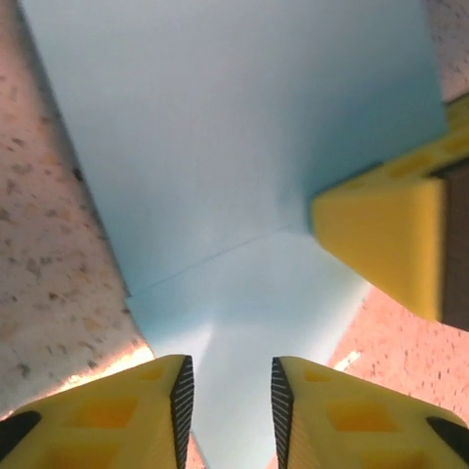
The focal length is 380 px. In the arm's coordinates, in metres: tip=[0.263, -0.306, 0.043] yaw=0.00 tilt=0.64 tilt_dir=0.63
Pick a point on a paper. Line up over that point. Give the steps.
Paper: pixel (228, 147)
Spot straight below the gripper: (183, 333)
Gap right in the picture: about 0.012 m
Gap up in the picture: about 0.057 m
Picture right, in the arm's axes = (cos(yaw), sin(yaw)) = (cos(0.00), sin(0.00)) = (1.000, 0.000)
Picture up, in the arm's axes = (-sin(yaw), cos(yaw)) = (0.000, 1.000)
Move = gap right * picture right + gap up * picture up = 0.012 * (1.000, 0.000) + 0.057 * (0.000, 1.000) = (0.012, 0.057) m
New position = tip + move = (0.263, -0.306) + (0.012, 0.057) = (0.275, -0.249) m
Distance to move = sqrt(0.012^2 + 0.057^2) = 0.058 m
Lined up before the move (within 0.02 m)? 0.058 >= 0.02, so no
